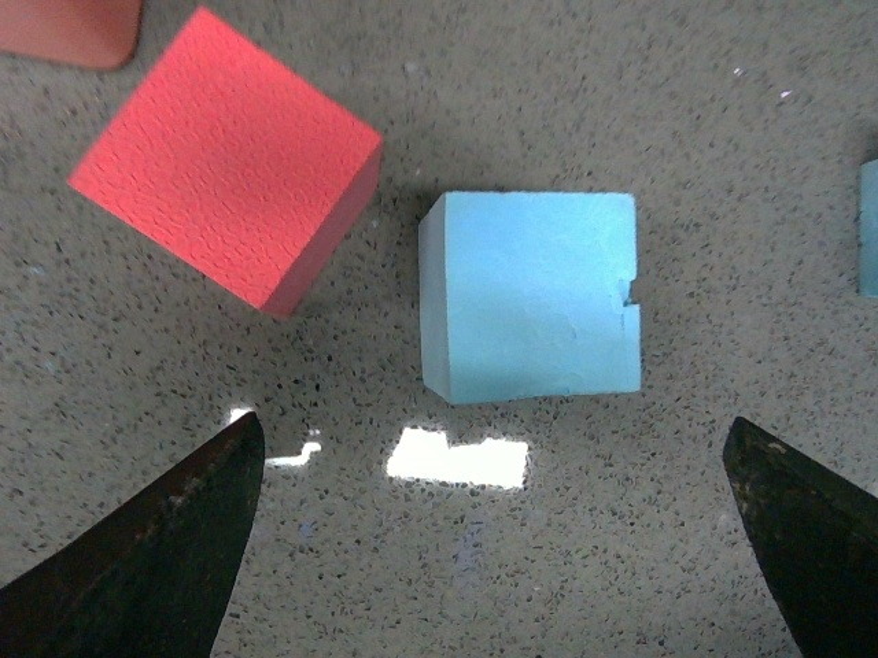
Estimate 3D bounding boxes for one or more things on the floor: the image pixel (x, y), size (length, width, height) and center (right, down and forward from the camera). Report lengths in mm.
1. red foam cube: [222, 155]; [62, 58, 61]; [-59, -44, 174] mm
2. blue foam cube: [523, 294]; [60, 59, 60]; [25, -10, 189] mm

